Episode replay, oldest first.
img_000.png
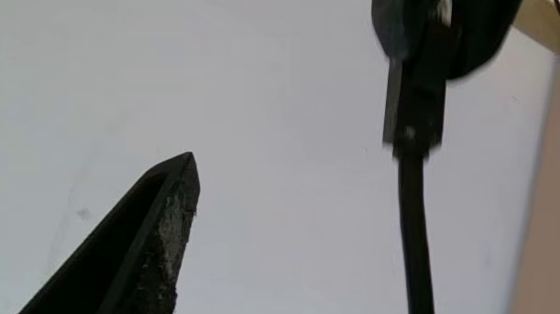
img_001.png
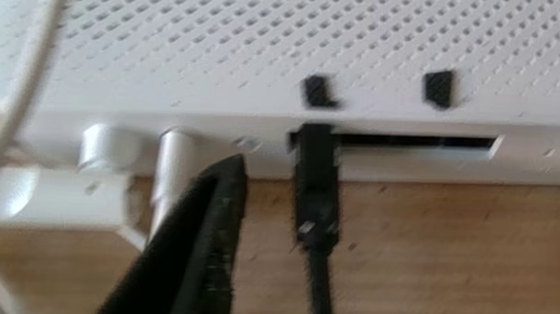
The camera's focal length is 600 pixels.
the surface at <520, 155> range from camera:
0.151m
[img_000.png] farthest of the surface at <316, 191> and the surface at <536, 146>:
The surface at <536, 146>
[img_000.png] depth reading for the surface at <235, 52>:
0.541m
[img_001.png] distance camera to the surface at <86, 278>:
0.164m
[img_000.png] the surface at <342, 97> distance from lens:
0.560m
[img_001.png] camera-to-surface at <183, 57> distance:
0.151m
